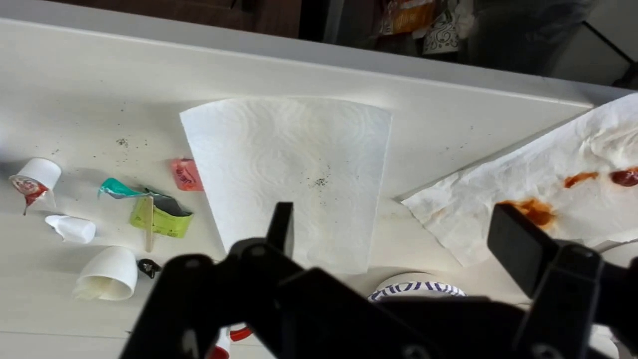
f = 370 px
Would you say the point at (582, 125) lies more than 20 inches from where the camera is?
No
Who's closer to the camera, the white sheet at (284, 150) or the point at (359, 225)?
The white sheet at (284, 150)
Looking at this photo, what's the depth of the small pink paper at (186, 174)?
35.5 centimetres
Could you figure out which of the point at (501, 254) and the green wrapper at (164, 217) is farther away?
The green wrapper at (164, 217)
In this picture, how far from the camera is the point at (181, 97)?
30.2 centimetres
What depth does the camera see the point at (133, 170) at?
36.3 centimetres
